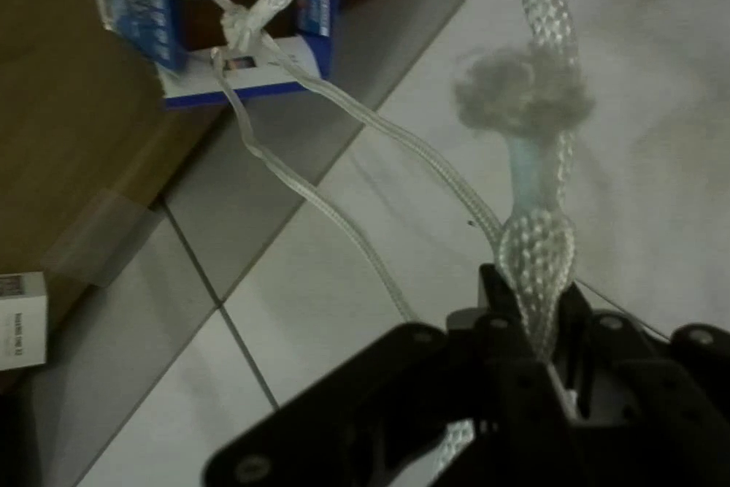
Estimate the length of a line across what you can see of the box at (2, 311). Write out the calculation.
Actual size ≈ 12.4 cm
Opposite edges: (2, 275), (2, 369)
Apparent size = 369 − 275 = 94 px
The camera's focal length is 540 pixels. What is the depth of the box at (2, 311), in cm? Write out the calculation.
Distance from the camera = focal length × actual size ÷ apparent size = 540 × 12.4 ÷ 94 = 71.2 cm
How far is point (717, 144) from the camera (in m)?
0.373
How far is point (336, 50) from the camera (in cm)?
69.6
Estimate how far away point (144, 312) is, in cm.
70.7
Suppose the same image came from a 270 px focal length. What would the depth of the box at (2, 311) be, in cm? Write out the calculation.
Distance from the camera = focal length × actual size ÷ apparent size = 270 × 12.4 ÷ 94 = 35.6 cm
